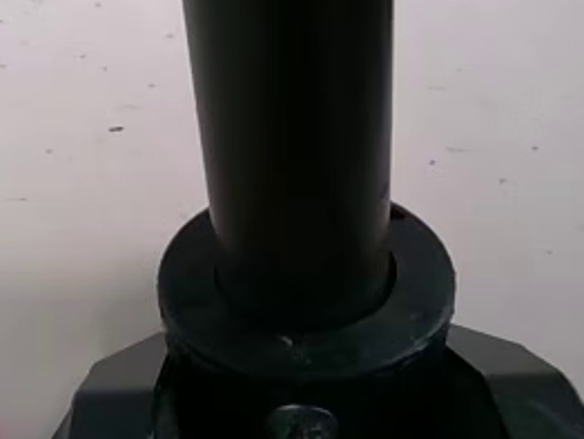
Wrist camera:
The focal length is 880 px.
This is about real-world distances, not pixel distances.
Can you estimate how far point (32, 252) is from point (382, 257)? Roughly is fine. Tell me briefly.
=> The 3D distance between point (382, 257) and point (32, 252) comes to 6 centimeters.
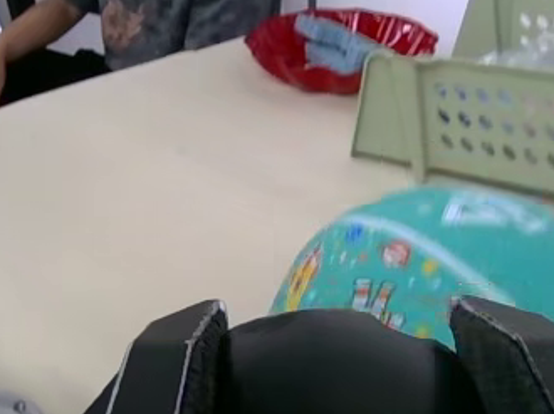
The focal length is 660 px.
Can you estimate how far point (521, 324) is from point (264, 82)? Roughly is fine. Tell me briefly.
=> The 3D distance between point (264, 82) and point (521, 324) comes to 79 centimeters.
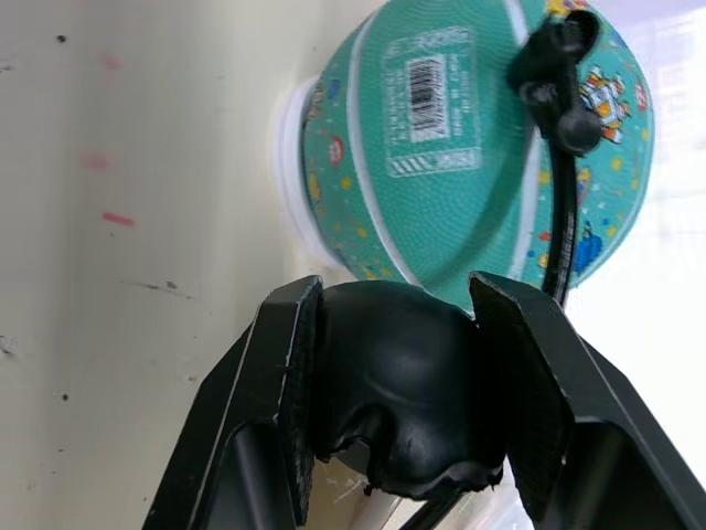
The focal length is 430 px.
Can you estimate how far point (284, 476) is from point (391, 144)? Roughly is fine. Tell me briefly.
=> The 3D distance between point (391, 144) and point (284, 476) comes to 14 centimeters.
